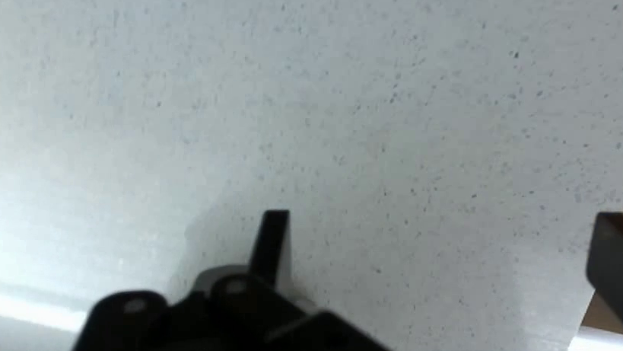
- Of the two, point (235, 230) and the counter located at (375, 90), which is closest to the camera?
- the counter located at (375, 90)
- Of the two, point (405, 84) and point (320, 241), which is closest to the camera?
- point (405, 84)
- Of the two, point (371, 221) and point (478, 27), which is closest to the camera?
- point (478, 27)
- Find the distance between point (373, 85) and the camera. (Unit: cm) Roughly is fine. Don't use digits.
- forty-two centimetres
